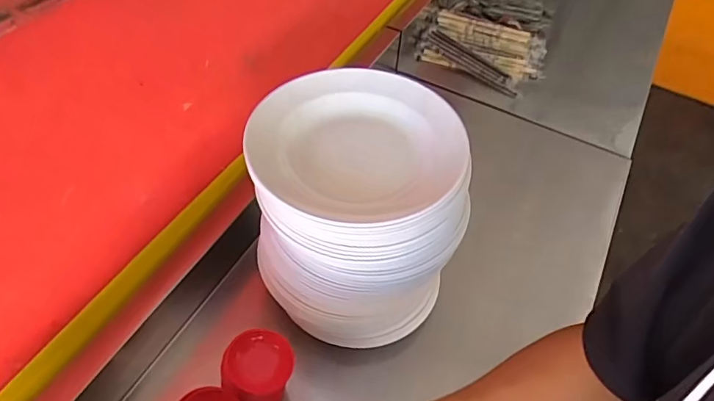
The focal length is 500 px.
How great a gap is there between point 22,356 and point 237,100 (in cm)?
35.3

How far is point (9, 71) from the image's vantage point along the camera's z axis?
0.364 meters

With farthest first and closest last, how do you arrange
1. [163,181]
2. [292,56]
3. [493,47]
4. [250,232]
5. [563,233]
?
[292,56], [493,47], [563,233], [250,232], [163,181]

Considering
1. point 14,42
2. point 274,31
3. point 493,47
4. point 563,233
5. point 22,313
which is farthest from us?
point 274,31

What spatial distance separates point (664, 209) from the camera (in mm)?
1872

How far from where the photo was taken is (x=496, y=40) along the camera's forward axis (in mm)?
1107

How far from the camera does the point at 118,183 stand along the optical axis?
1.683 feet

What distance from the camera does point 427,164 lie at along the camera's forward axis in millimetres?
522

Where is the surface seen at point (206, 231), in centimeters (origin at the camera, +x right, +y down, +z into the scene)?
(-19.5, 4.1, 65.4)

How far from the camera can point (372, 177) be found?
1.698 feet

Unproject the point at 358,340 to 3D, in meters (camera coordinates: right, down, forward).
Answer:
(0.002, 0.171, 0.616)

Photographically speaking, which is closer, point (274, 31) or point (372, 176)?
point (372, 176)

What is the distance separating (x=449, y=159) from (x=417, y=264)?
113mm

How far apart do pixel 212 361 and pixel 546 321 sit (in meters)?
0.498

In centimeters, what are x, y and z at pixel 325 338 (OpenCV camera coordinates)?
(-3.8, 17.0, 61.9)

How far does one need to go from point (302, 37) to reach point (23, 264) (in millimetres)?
993

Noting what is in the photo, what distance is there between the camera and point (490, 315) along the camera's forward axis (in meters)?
0.768

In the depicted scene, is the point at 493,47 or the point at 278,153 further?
the point at 493,47

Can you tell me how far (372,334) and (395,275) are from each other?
0.137m

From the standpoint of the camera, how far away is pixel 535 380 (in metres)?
0.376

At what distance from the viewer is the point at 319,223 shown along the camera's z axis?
0.449 metres

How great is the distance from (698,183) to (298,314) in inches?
75.03

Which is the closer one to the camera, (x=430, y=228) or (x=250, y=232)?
(x=430, y=228)
